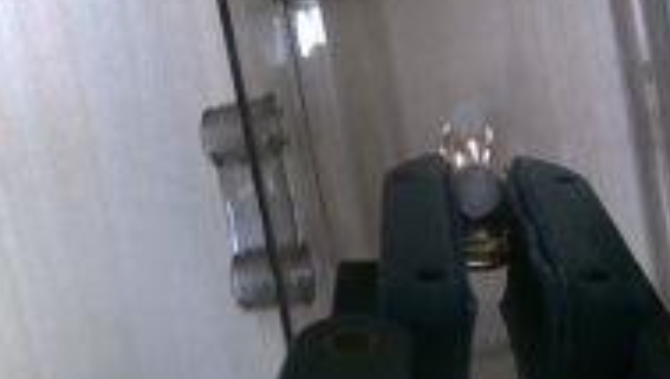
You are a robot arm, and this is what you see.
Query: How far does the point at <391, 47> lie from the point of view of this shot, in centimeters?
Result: 13.8 cm
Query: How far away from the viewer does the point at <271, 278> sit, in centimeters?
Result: 12.8 cm
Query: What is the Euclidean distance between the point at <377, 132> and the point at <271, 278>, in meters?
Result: 0.033 m
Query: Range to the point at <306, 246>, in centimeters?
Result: 14.5 cm
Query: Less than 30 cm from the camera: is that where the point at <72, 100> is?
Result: yes
